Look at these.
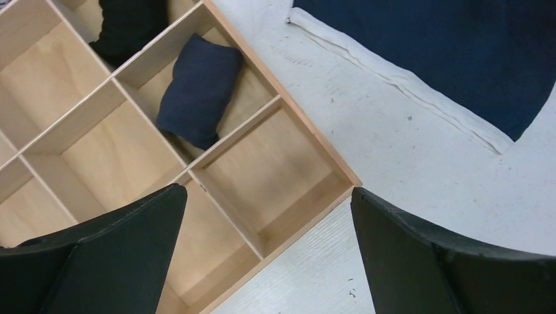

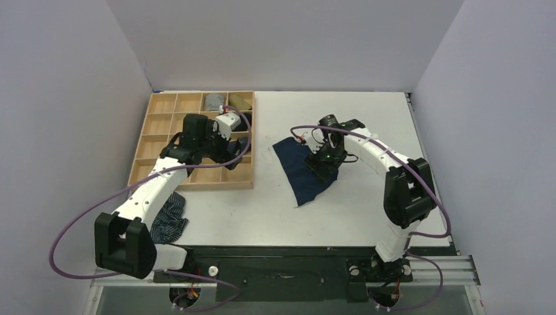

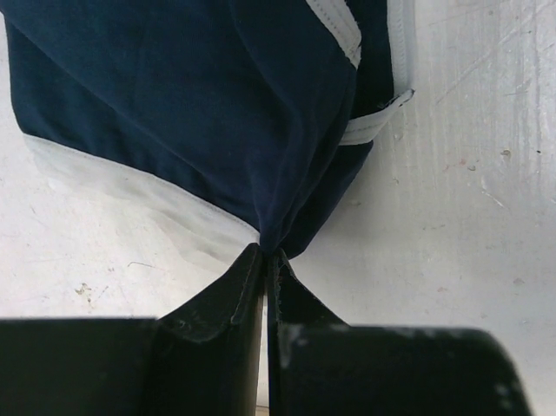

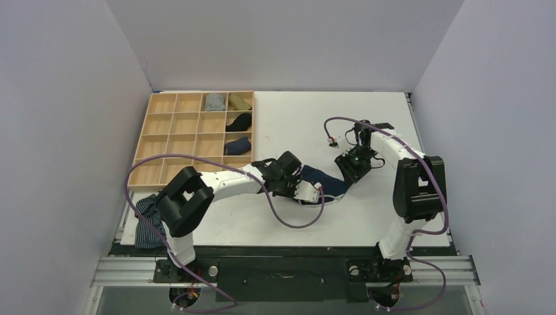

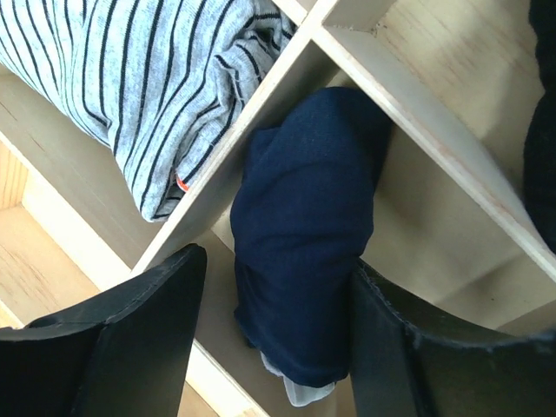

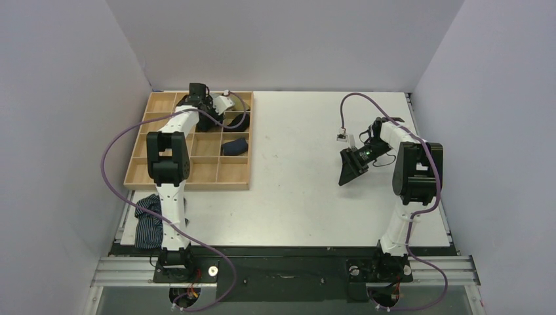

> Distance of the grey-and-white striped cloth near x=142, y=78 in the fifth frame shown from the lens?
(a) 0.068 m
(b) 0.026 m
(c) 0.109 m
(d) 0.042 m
(c)
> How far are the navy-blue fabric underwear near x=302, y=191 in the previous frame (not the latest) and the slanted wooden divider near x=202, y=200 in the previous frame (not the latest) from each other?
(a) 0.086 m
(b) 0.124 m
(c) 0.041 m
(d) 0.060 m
(c)
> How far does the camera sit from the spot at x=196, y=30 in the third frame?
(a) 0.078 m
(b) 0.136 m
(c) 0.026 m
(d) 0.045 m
(b)
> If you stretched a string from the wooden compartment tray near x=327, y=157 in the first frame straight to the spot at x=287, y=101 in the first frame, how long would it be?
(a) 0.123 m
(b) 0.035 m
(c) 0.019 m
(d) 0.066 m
(d)
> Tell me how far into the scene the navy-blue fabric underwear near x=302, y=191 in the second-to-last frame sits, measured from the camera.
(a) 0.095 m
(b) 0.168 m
(a)
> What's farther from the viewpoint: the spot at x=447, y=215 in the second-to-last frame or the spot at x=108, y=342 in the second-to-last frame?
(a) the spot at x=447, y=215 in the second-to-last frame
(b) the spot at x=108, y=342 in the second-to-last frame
(a)
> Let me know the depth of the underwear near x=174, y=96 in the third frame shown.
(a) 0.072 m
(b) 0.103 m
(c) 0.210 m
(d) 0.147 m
(d)
